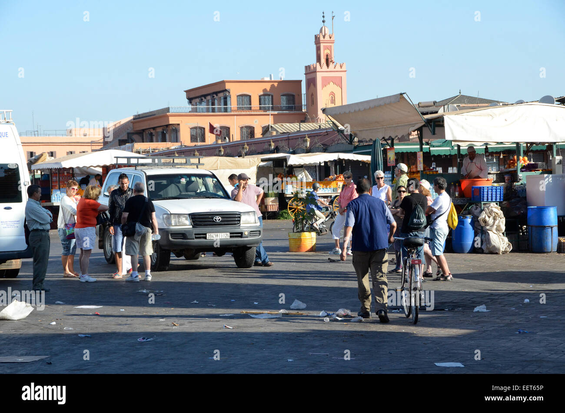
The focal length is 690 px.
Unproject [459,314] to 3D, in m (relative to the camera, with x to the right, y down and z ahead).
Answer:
(2.36, 1.44, 9.17)

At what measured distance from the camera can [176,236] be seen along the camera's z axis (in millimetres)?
13422

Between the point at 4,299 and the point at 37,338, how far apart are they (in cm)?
321

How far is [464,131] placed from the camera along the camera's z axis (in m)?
15.8

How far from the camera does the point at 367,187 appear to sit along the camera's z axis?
9125 mm

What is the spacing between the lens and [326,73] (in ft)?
261

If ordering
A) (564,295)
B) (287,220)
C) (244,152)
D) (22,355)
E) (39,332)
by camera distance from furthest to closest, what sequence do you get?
1. (244,152)
2. (287,220)
3. (564,295)
4. (39,332)
5. (22,355)

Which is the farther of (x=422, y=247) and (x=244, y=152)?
(x=244, y=152)

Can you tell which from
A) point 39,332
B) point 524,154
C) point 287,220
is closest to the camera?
point 39,332

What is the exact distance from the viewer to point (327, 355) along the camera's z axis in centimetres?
692

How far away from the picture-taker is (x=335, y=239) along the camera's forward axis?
16.5 meters

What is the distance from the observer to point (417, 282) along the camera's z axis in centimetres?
883

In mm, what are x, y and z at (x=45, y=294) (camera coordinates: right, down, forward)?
(-3940, 1459, 11430)

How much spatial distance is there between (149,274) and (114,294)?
1480mm

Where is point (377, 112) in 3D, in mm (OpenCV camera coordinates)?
(2504, -2487, 18219)

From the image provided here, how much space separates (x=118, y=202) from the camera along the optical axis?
13.4 meters

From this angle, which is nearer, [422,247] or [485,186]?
[422,247]

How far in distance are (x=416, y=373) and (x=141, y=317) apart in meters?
4.43

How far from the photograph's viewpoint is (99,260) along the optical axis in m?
17.3

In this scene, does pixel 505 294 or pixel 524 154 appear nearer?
pixel 505 294

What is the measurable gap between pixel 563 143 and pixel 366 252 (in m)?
25.7

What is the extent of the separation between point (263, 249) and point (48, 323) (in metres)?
6.27
